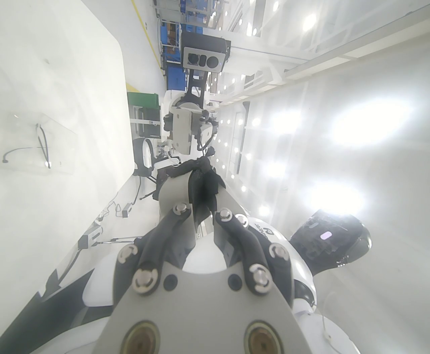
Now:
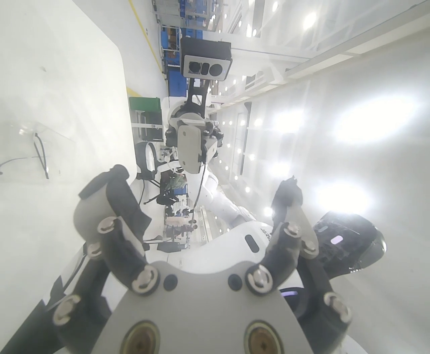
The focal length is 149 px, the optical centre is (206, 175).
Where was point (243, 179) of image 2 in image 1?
[239, 178]
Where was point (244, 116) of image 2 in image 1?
[242, 115]
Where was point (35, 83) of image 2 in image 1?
[38, 74]
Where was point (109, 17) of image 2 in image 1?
[108, 10]
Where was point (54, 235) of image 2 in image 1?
[55, 225]
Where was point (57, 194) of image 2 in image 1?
[58, 185]
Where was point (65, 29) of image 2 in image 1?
[68, 21]
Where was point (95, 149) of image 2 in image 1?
[95, 142]
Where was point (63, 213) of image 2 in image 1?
[63, 203]
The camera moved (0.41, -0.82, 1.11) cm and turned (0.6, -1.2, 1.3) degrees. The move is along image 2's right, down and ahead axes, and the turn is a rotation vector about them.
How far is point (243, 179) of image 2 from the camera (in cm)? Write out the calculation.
Match in image 1: (239, 178)
Lens distortion: small
With the camera's turn undone = (239, 178) rotated by (-0.6, 1.2, -1.3) degrees = (242, 179)
Shift in x = 242 - 243 = -1 px, too small to triangulate
Depth ~ 625.2 cm
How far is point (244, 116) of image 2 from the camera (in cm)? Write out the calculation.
Match in image 1: (242, 115)
Lens distortion: small
With the camera's turn undone = (242, 115) rotated by (-0.6, 1.2, -1.3) degrees = (244, 116)
Shift in x = 244 - 244 = 0 px, too small to triangulate
Depth ~ 590.1 cm
